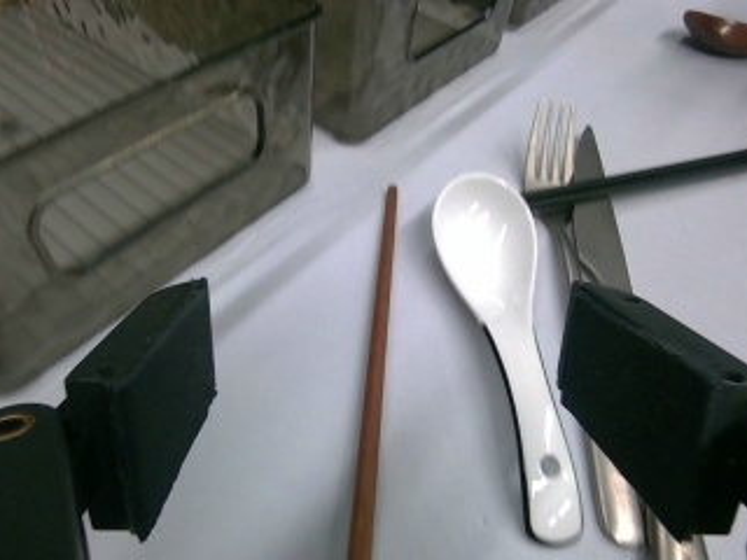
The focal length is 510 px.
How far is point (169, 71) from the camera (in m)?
0.26
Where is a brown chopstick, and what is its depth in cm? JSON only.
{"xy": [365, 491], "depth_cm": 14.8}
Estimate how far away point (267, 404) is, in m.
0.17
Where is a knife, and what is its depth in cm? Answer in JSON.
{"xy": [591, 218], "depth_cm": 22.4}
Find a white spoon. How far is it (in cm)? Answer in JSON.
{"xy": [482, 215], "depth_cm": 20.2}
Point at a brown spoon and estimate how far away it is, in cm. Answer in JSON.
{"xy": [729, 38], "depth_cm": 33.2}
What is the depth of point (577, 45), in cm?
33.7
